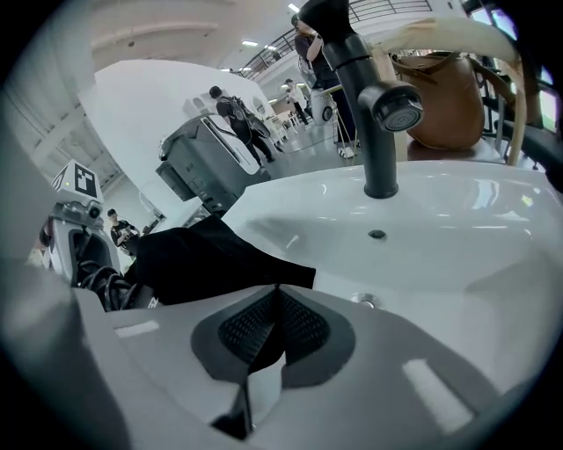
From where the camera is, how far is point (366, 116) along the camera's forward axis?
0.309 ft

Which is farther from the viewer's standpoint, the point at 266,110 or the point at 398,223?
the point at 266,110

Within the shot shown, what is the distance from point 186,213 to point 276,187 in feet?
2.44

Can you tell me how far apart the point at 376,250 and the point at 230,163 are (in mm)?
1373

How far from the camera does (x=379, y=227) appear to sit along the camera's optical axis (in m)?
0.14

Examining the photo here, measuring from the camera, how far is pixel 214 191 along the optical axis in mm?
1227

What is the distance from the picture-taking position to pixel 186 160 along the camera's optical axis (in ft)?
3.32

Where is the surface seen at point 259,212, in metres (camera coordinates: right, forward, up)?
(-0.038, 0.288, 0.020)

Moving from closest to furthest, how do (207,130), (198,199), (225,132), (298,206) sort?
1. (298,206)
2. (198,199)
3. (207,130)
4. (225,132)

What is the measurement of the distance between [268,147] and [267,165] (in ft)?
1.35

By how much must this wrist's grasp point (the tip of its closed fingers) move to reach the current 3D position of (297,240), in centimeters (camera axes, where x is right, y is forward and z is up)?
(4.0, 11.0, 2.1)

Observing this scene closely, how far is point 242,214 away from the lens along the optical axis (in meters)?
0.33

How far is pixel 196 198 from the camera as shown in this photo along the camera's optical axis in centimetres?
80.8

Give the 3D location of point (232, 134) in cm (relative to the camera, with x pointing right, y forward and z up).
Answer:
(-48.8, 126.3, 95.2)

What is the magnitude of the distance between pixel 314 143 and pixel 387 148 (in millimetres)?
2381

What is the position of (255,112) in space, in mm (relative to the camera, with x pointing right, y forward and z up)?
(-579, 2927, 2897)

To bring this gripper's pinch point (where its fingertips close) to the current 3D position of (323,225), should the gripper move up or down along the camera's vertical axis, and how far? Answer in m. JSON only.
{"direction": "up", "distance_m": 0.047}

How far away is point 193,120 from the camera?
0.91m

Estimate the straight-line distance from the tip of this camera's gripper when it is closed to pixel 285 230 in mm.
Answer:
129

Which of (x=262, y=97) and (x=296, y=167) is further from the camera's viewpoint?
(x=262, y=97)

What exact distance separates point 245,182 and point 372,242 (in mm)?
1363

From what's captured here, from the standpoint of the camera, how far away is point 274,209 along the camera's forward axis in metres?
0.26

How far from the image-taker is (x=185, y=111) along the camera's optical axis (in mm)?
1755

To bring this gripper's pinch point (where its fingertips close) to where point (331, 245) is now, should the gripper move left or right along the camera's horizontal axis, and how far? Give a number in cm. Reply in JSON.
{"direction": "right", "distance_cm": 8.5}

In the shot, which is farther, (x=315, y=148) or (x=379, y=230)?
(x=315, y=148)

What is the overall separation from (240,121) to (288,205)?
2223mm

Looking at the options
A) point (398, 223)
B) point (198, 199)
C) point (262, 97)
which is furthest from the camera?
point (262, 97)
